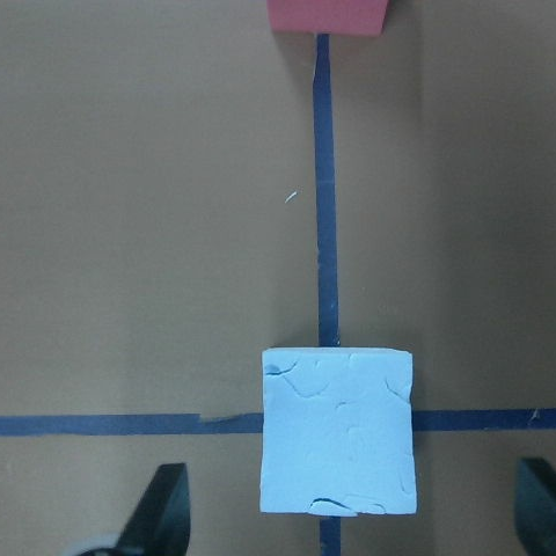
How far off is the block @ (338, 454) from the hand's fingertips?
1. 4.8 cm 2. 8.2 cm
1.
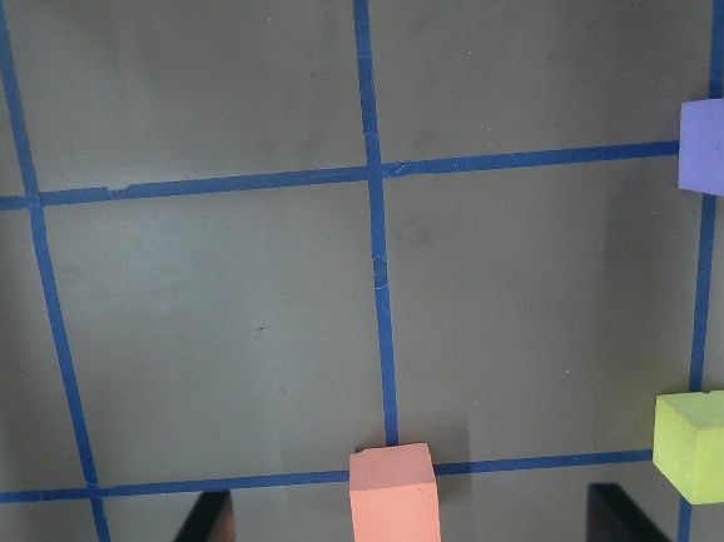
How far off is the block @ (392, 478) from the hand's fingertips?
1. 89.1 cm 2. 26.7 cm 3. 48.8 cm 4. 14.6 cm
2.
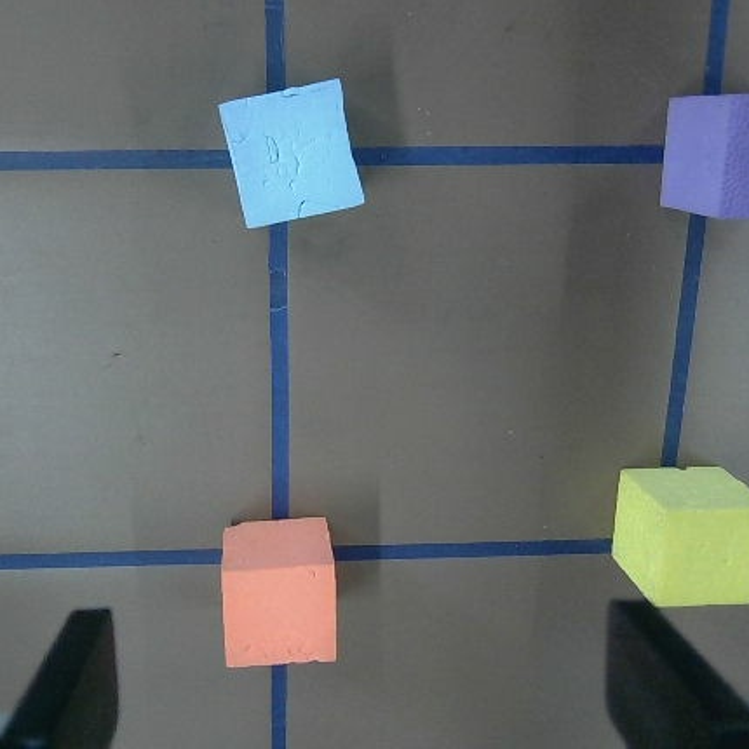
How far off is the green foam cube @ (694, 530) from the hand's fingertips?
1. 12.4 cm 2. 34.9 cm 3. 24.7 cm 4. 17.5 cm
2.
